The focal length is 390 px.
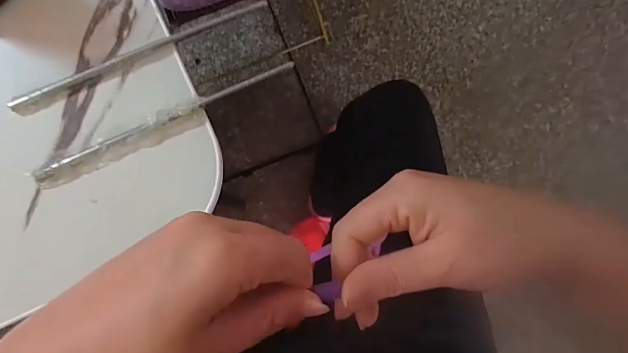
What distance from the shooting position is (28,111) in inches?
9.57

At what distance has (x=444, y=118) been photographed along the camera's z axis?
1064mm

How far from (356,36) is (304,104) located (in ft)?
0.763

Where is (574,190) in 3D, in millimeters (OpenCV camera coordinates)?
(657, 35, 1062)

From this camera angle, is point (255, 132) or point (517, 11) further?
point (517, 11)

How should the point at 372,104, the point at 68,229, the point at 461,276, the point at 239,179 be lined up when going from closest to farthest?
the point at 461,276
the point at 68,229
the point at 372,104
the point at 239,179

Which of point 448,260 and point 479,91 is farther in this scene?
point 479,91

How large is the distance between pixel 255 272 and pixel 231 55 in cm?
95.9

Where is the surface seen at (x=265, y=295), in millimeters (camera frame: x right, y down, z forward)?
(-22, 52, 170)

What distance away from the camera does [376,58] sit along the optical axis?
1.057 meters

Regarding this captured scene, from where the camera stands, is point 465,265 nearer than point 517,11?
Yes

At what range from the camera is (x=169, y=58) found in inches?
10.15

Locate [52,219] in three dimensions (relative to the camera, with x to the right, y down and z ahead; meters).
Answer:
(-0.169, 0.028, 0.241)

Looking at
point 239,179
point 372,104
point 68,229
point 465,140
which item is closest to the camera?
point 68,229

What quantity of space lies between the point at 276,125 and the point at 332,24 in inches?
12.22

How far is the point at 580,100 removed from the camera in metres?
1.115

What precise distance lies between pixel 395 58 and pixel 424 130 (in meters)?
0.603

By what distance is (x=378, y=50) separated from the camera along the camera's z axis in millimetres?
1059

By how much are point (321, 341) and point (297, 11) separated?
889mm

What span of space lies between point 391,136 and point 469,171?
615 mm

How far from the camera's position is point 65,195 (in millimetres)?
242

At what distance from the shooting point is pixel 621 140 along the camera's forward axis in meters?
1.144

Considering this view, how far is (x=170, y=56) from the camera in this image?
25.8 cm
